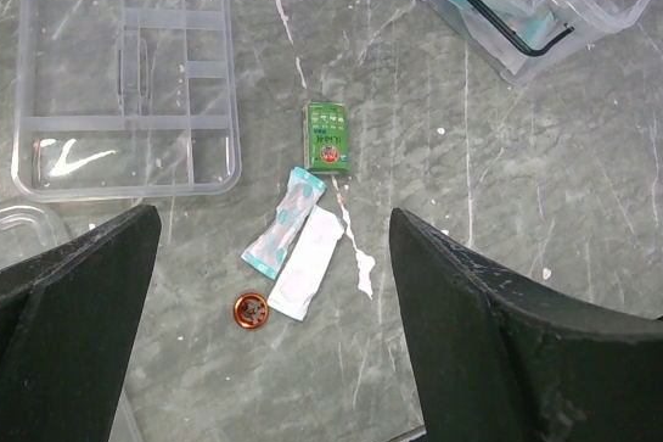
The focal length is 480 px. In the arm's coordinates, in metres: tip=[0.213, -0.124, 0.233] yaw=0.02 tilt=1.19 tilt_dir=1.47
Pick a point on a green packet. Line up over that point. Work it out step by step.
Green packet: pixel (326, 145)
Spot straight below the gripper: (216, 271)
Error right in the picture ≈ 0.080 m
Error up in the picture ≈ 0.099 m
Picture right, in the arm's axes = (cos(yaw), sin(yaw)) = (cos(0.02), sin(0.02)) = (1.000, 0.020)
Picture up, in the arm's axes = (-sin(yaw), cos(yaw)) = (-0.020, 1.000)
Move = error right · picture right + error up · picture up = 0.080 · (1.000, 0.020) + 0.099 · (-0.020, 1.000) = (0.078, 0.101) m
New position = tip + move = (0.213, -0.124) + (0.078, 0.101) = (0.291, -0.023) m
Length of the move = √(0.078² + 0.101²) = 0.128 m
Already lined up (within 0.02 m)? 0.128 ≥ 0.02, so no
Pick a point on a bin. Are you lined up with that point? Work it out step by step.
Bin: pixel (576, 14)
Spot straight below the gripper: (216, 271)
Error right in the picture ≈ 0.258 m
Error up in the picture ≈ 0.194 m
Picture right, in the arm's axes = (cos(yaw), sin(yaw)) = (cos(0.02), sin(0.02)) = (1.000, 0.020)
Picture up, in the arm's axes = (-sin(yaw), cos(yaw)) = (-0.020, 1.000)
Move = error right · picture right + error up · picture up = 0.258 · (1.000, 0.020) + 0.194 · (-0.020, 1.000) = (0.254, 0.199) m
New position = tip + move = (0.213, -0.124) + (0.254, 0.199) = (0.467, 0.075) m
Length of the move = √(0.254² + 0.199²) = 0.323 m
Lined up (within 0.02 m)? 0.323 ≥ 0.02, so no
